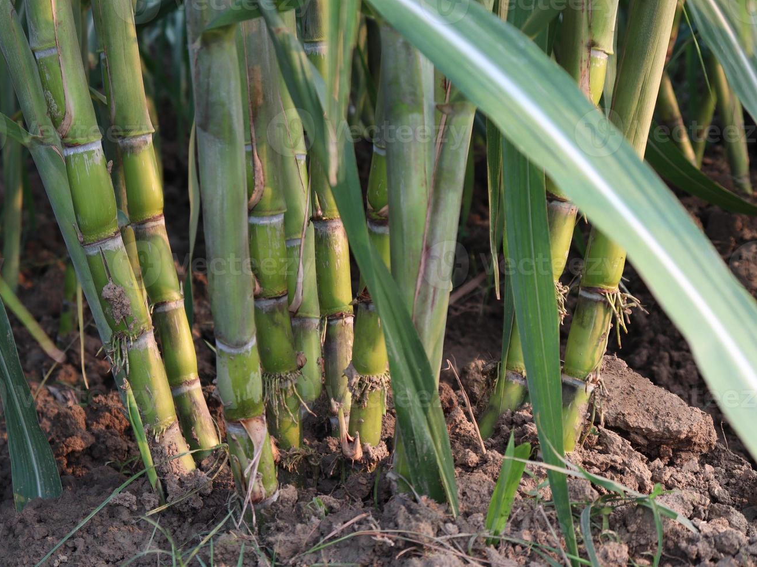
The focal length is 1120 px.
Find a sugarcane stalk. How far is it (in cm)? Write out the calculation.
Position in the image: (269, 237)
Opposite edges: (256, 19), (287, 448)
Size in pixels = sqrt((287 - 256)**2 + (448 - 19)**2) = 430 px
Actual size ~ 37.6 cm
Distance from the camera = focal length * actual size / size in pixels = 1120 * 37.6 / 430 = 97.9 cm
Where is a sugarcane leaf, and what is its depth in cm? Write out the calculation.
Position in the image: (537, 311)
Opposite edges: (506, 141), (570, 552)
Size in pixels = sqrt((570 - 506)**2 + (552 - 141)**2) = 416 px
Actual size ~ 33.5 cm
Distance from the camera = focal length * actual size / size in pixels = 1120 * 33.5 / 416 = 90.2 cm
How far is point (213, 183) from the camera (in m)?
0.88
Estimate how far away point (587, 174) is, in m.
0.73
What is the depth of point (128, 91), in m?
1.00
